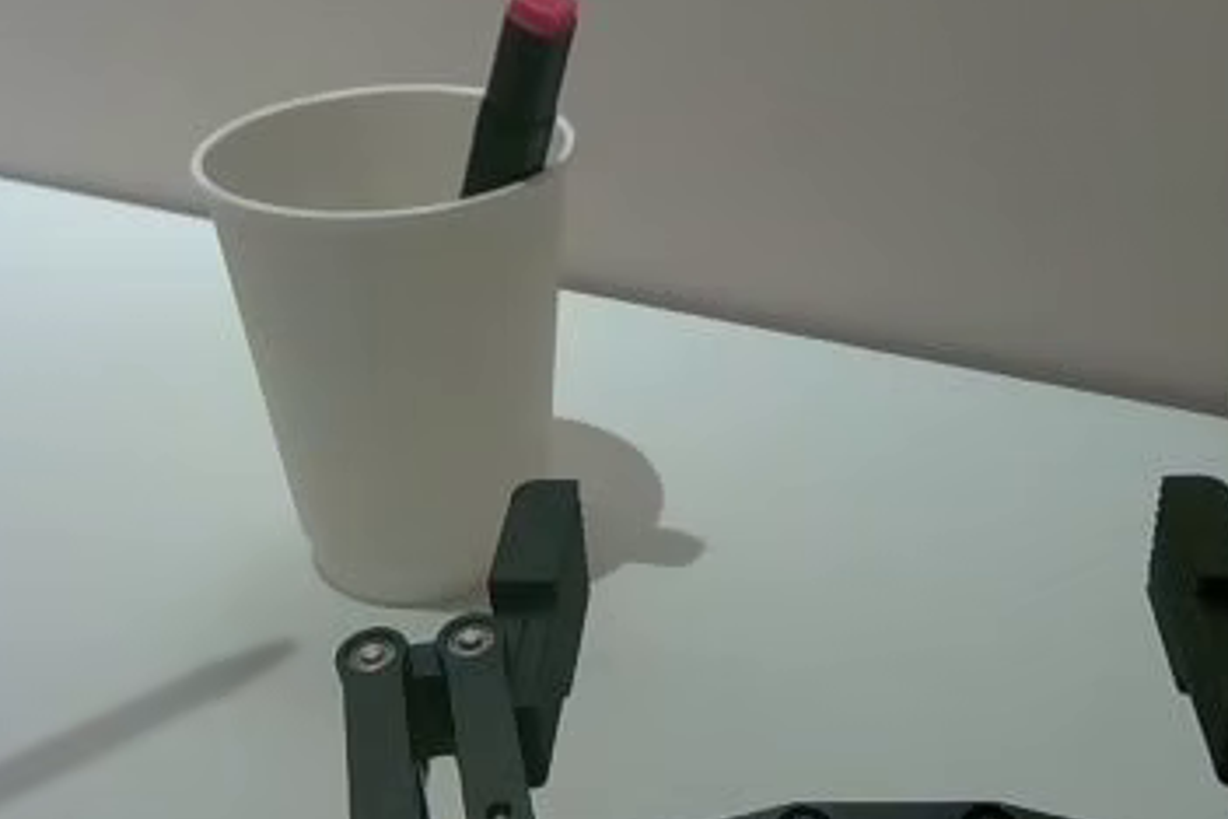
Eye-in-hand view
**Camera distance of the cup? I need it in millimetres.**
295 mm from the camera.

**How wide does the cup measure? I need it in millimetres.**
My estimate is 69 mm.

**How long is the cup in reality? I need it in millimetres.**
Looks like 131 mm.

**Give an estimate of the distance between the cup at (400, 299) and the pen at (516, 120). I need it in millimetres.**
I get 46 mm.

